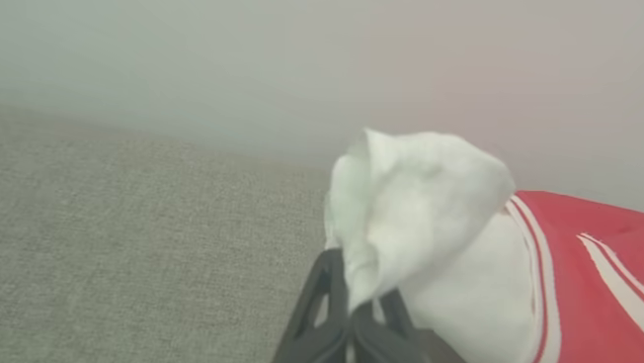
Input: Figure out whether the pale wall seen at (370, 7) or the spot at pixel (383, 151) is nearer the camera.
Output: The spot at pixel (383, 151).
Input: In this picture, how far from the camera is the spot at pixel (125, 33) (mm)?
Output: 426 millimeters.
Input: What's the distance from my viewpoint to the spot at pixel (62, 282) (mm)?
Output: 196 millimeters.
Input: What's the distance from my viewpoint to the spot at pixel (443, 66) (mm)?
Output: 429 millimeters.
Input: Compute the depth of the spot at pixel (234, 37) in camera coordinates. Report lengths in mm.
Output: 423 millimeters.
Input: The spot at pixel (107, 317) and the spot at pixel (200, 269): which of them is farther from the lens?
Output: The spot at pixel (200, 269).
